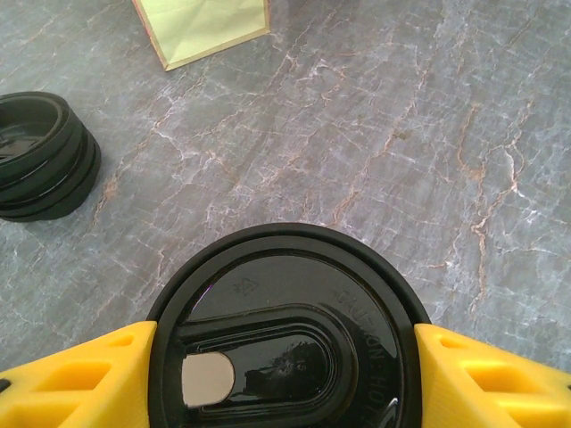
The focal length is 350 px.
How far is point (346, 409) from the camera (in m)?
0.09
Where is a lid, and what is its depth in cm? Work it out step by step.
Position in the image: (310, 314)
Edge pixels: (158, 325), (412, 325)
Span in pixels = 412 - 158 = 254 px
Physical span ≈ 6.6 cm
Depth = focal length × physical span / span in pixels = 350 × 6.6 / 254 = 9.1 cm
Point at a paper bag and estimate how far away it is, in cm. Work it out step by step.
Position in the image: (187, 30)
Edge pixels: (149, 35), (260, 35)
Span in pixels = 260 - 149 = 111 px
Physical span ≈ 10.4 cm
Depth = focal length × physical span / span in pixels = 350 × 10.4 / 111 = 32.8 cm
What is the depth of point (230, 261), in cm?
9.9
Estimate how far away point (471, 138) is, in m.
0.28
